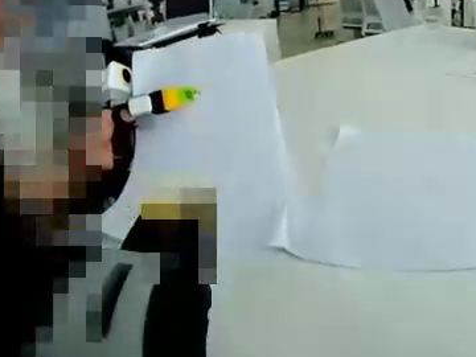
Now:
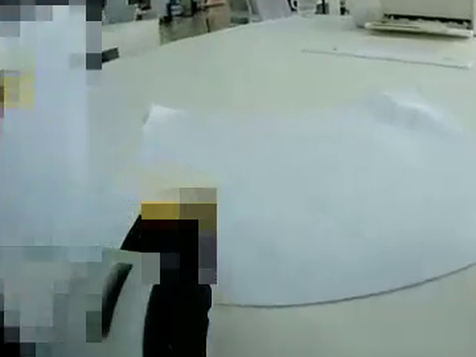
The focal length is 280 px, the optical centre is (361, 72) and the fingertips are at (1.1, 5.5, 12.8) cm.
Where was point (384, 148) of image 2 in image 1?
out of view
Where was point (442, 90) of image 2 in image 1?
out of view
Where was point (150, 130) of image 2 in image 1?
[339, 147]
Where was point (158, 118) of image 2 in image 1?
[345, 137]
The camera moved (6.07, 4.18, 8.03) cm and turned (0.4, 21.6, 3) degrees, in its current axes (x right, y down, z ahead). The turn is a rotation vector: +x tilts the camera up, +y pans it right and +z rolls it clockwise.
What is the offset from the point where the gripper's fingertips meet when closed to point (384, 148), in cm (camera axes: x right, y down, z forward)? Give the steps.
Same point in image 1: out of view, so can't triangulate
Depth ≈ 20.4 cm
Right of the camera ≈ 1.7 cm
Down from the camera ≈ 5.7 cm
From the fingertips = (right, down, depth) − fingertips = (1.7, 5.7, 20.4) − (1.1, 5.5, 12.8) = (0.6, 0.2, 7.6) cm
Between the fingers? no
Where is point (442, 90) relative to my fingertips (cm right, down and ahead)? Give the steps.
Same point in image 1: out of view, so can't triangulate
Depth ≈ 31.8 cm
Right of the camera ≈ 9.4 cm
Down from the camera ≈ 2.1 cm
From the fingertips = (right, down, depth) − fingertips = (9.4, 2.1, 31.8) − (1.1, 5.5, 12.8) = (8.3, -3.4, 19.0) cm
Between the fingers? no
